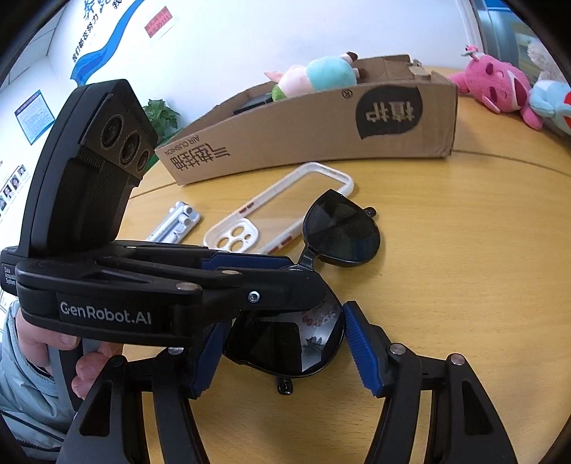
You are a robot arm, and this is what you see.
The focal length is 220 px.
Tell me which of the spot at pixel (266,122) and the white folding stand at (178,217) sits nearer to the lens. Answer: spot at pixel (266,122)
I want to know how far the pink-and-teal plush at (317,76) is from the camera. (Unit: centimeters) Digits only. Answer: 33.4
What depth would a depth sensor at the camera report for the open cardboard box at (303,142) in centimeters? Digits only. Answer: 22.8
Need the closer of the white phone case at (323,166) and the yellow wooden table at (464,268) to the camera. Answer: yellow wooden table
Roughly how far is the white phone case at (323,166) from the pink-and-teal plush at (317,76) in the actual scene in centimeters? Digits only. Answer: 27.1
